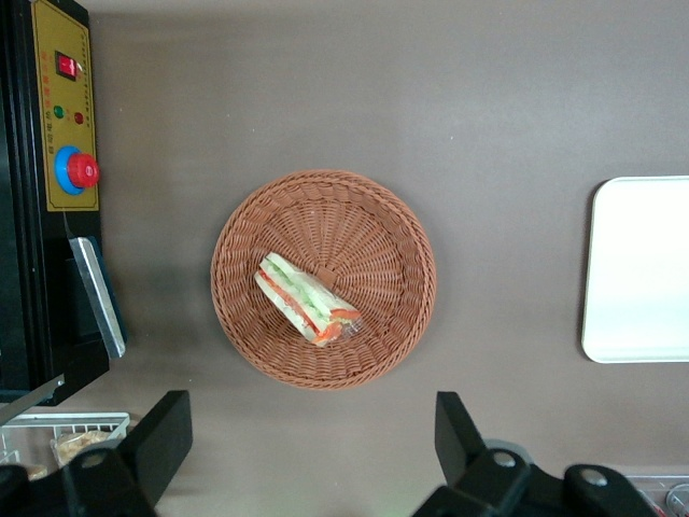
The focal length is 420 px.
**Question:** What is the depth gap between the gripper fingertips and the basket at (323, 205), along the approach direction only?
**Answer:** I'd say 16.4 inches.

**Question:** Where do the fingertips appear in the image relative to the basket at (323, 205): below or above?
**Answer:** The fingertips appear below the basket at (323, 205) in the image.

